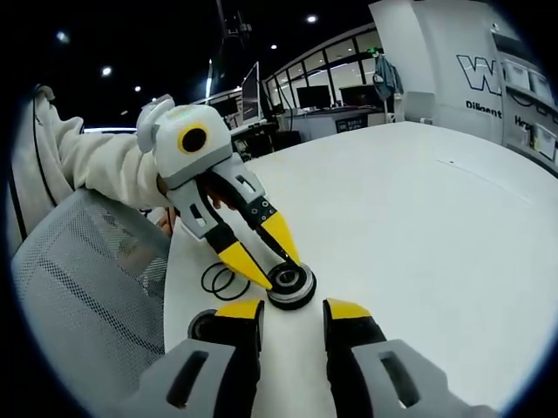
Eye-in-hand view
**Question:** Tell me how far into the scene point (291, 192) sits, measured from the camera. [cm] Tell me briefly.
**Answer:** 31.8 centimeters from the camera.

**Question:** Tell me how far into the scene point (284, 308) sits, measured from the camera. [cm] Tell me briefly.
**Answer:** Close to 13.7 centimeters.

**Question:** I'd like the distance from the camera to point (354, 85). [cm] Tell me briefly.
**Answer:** That's 260.9 centimeters.

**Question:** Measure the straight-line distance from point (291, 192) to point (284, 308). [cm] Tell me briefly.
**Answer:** Roughly 21.5 centimeters.

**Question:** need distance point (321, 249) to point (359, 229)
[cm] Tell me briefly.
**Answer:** 5.2 centimeters or so.

